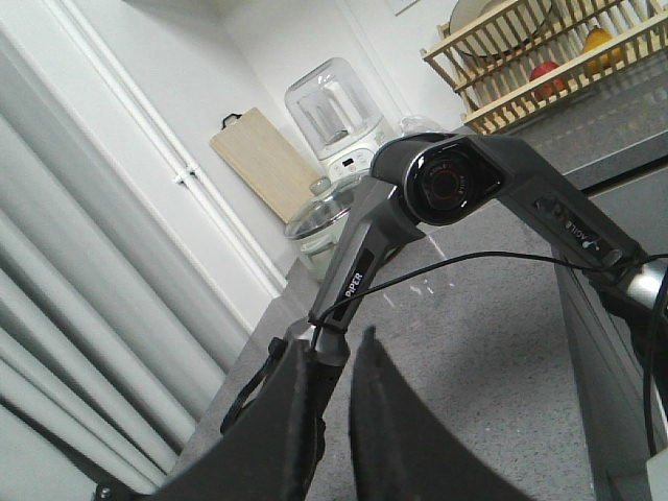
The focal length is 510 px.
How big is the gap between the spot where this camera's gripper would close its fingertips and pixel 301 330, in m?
0.300

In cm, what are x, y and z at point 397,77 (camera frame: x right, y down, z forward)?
(17.2, -41.9, 142.0)

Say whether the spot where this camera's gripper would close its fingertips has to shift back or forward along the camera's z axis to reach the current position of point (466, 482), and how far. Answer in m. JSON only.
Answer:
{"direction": "back", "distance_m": 0.051}

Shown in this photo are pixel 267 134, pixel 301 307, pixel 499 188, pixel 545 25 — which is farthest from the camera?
pixel 267 134

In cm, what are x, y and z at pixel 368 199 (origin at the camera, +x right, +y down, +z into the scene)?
(2.8, -2.4, 41.2)

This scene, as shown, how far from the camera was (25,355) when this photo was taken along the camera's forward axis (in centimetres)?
70.0

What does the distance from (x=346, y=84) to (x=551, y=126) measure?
49.1 cm

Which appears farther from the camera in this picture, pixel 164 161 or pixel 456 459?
pixel 164 161

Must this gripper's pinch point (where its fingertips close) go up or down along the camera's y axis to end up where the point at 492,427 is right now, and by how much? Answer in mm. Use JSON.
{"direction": "down", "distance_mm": 167}

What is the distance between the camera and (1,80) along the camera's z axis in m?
0.839

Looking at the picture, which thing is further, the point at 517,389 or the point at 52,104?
the point at 52,104

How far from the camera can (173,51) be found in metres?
1.229

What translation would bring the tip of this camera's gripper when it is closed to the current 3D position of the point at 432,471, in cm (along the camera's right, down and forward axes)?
(1.3, -0.2, -4.9)

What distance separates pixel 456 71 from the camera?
1200 millimetres

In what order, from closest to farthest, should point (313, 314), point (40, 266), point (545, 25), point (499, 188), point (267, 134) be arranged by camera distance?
point (499, 188) → point (313, 314) → point (40, 266) → point (545, 25) → point (267, 134)

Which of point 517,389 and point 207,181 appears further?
point 207,181

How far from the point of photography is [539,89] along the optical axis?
105.8 centimetres

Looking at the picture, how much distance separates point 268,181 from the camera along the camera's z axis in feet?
4.197

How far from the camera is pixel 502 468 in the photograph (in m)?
0.480

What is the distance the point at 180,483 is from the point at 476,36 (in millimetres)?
1159

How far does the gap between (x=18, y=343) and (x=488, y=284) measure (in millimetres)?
649

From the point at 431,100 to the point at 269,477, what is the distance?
1.441 metres

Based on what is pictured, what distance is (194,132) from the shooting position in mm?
1167

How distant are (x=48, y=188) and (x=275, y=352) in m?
0.567

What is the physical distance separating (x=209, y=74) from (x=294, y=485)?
1357 millimetres

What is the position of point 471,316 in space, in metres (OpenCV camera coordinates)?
(0.184, 0.117, 0.695)

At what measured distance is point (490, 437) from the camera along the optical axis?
0.515m
